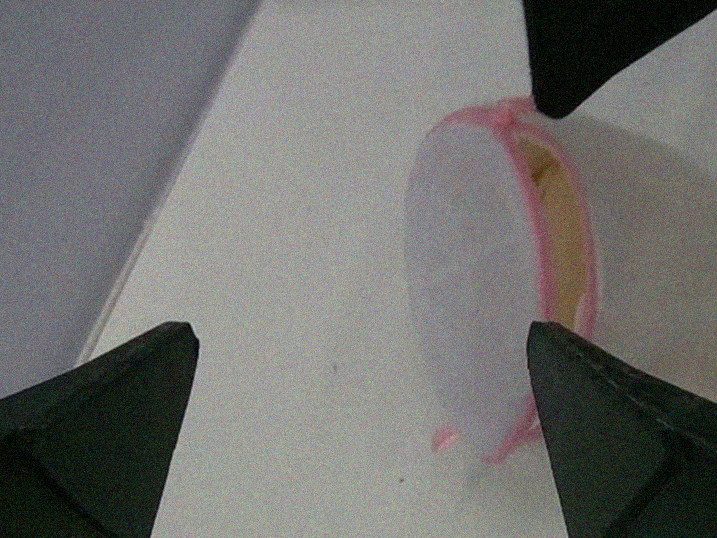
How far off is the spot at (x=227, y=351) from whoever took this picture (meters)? 0.499 m.
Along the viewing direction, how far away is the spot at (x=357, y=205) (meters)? 0.481 m.
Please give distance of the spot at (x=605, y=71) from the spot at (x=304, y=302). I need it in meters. 0.304 m.
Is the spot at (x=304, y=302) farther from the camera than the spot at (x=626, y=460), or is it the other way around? The spot at (x=304, y=302).
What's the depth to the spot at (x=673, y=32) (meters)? 0.195 m.
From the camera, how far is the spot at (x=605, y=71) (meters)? 0.218 m.
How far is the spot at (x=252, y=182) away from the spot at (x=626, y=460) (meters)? 0.500 m.
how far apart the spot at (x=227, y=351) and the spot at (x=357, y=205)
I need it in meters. 0.157 m.
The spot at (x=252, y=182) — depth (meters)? 0.559 m.
